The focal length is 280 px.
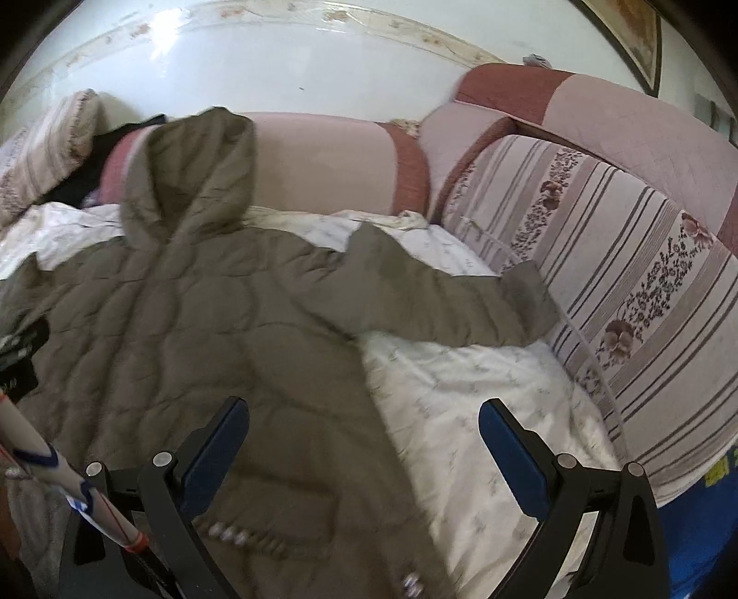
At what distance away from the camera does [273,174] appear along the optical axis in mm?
508

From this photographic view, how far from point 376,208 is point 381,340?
38.1 centimetres

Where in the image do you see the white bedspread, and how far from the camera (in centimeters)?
(449, 407), 29.1 centimeters

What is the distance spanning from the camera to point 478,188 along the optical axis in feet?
1.806

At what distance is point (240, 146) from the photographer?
0.405 metres

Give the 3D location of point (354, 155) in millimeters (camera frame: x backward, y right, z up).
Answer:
(-552, -23, 359)

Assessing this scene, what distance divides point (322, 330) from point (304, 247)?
17.6 cm

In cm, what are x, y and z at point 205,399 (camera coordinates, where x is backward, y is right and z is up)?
(-21.1, -13.7, -7.1)

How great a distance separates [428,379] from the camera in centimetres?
31.8

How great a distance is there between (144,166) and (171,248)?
0.607 ft

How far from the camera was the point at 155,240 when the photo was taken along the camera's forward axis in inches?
13.85

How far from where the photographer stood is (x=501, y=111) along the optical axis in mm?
515

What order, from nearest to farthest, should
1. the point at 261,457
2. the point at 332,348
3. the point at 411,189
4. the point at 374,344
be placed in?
the point at 261,457 → the point at 332,348 → the point at 374,344 → the point at 411,189

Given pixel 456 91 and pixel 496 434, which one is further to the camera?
pixel 456 91

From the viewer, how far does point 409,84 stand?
648 millimetres

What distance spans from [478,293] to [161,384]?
18.01 inches

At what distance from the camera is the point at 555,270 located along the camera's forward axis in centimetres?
38.4

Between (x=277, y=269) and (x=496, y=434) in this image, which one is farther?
(x=277, y=269)
